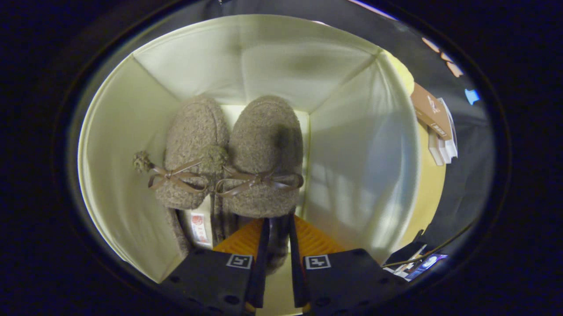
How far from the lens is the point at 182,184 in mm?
92

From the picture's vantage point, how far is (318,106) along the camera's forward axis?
7.34 inches

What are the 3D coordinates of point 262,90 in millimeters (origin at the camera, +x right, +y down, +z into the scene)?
(-27, -99, 148)

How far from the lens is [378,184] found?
9.1 centimetres

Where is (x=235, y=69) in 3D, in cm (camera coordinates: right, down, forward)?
(-4.7, -10.3, 10.2)

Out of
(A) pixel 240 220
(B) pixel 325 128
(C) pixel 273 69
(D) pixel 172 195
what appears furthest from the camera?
(B) pixel 325 128

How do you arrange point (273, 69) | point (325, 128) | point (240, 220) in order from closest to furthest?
point (273, 69) → point (240, 220) → point (325, 128)

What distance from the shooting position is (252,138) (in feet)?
0.383

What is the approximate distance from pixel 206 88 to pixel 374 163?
19.4cm

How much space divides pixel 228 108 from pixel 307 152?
139mm

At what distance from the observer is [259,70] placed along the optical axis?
0.108 m

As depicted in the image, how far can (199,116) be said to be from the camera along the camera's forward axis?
0.396 feet

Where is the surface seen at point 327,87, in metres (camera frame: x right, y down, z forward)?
(0.047, -0.098, 0.134)

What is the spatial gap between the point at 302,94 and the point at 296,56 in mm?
69

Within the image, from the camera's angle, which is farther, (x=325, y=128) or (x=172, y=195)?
(x=325, y=128)

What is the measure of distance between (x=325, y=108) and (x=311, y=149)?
0.072 m

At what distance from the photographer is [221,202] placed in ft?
0.396

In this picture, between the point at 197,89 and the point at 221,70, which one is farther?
the point at 197,89

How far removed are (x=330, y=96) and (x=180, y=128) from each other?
0.175 metres

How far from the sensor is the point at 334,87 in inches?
5.24

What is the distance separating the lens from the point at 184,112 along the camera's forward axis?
0.119m

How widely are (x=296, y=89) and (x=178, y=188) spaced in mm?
165

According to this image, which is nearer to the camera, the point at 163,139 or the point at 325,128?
the point at 163,139
